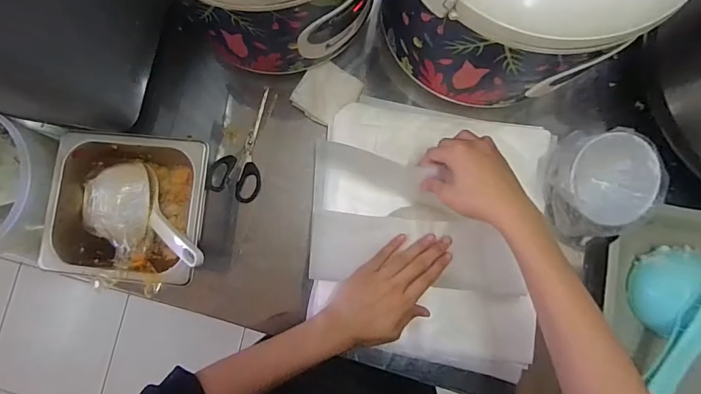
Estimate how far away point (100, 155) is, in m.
0.456
